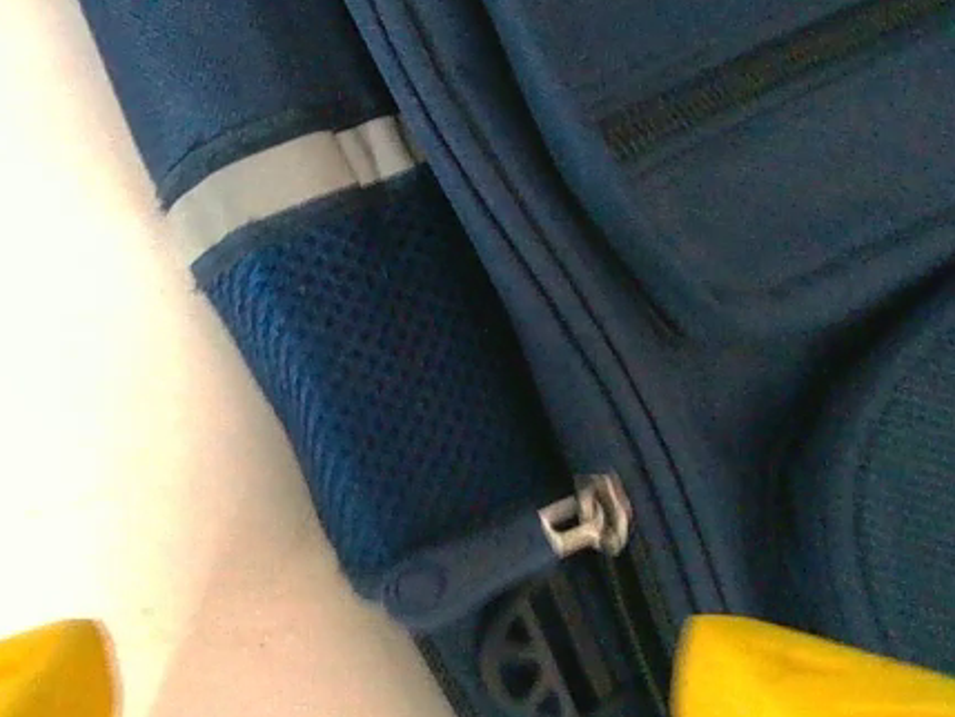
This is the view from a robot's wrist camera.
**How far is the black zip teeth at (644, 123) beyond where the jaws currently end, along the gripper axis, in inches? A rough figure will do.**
Along the gripper's pointing direction, the black zip teeth at (644, 123) lies ahead of the fingertips by 3 in.

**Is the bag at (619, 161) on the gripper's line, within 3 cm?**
No.

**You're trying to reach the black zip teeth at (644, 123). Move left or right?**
The side of the gripper that the black zip teeth at (644, 123) is on is the right.

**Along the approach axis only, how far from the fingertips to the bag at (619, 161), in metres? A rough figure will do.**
Looking down the gripper's axis, the fingertips are behind the bag at (619, 161) by 0.07 m.

